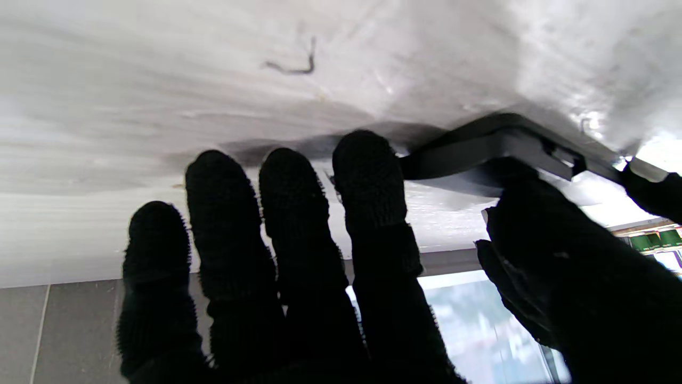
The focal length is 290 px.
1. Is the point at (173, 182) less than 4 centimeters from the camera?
nope
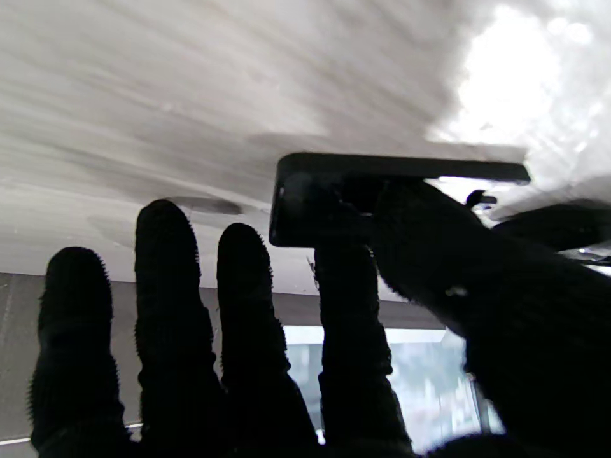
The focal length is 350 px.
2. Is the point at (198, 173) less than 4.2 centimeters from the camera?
nope
